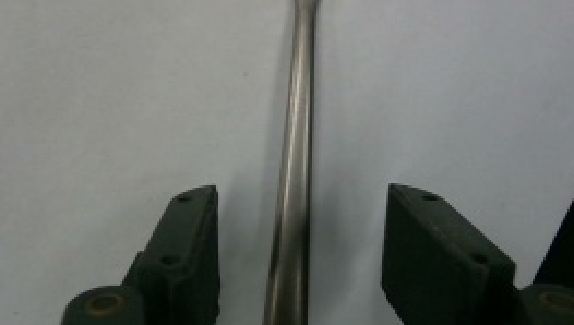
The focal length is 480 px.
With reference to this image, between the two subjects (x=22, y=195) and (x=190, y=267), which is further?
(x=22, y=195)

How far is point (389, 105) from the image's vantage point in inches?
4.80

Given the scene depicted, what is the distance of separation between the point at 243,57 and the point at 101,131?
0.040 meters

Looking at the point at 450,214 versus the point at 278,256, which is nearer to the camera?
the point at 450,214

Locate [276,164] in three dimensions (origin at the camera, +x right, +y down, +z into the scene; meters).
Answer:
(-0.003, 0.001, 0.119)

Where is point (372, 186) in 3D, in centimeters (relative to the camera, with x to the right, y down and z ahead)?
(2.1, 0.6, 12.1)

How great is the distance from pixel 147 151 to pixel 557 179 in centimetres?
10.5

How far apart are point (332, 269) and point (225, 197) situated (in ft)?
0.106

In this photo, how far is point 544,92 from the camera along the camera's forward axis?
125 millimetres

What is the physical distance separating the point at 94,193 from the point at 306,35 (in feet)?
0.214

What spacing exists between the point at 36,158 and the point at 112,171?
1.9 cm

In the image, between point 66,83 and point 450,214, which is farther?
point 66,83

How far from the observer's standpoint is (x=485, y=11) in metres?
0.125

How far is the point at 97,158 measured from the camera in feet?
0.378

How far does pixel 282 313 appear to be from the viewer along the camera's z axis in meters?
0.115

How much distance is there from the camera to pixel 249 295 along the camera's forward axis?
11.7 centimetres

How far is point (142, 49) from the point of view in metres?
0.117

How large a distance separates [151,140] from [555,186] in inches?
4.07

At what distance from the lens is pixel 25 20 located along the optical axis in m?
0.115

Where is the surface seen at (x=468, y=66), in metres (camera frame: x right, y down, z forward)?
(0.046, -0.024, 0.124)

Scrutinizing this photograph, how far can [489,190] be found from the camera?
0.123m
